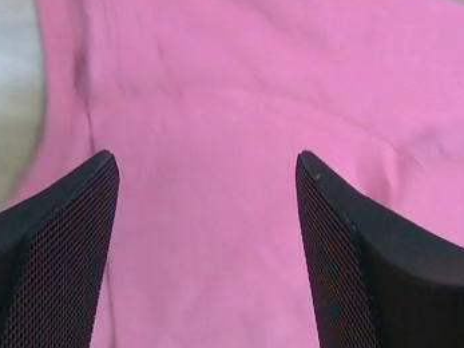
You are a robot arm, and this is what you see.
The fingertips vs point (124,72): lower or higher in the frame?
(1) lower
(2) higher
(1) lower
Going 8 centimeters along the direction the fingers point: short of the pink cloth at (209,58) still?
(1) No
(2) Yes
(2) Yes
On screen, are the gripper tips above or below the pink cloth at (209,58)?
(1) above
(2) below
(2) below
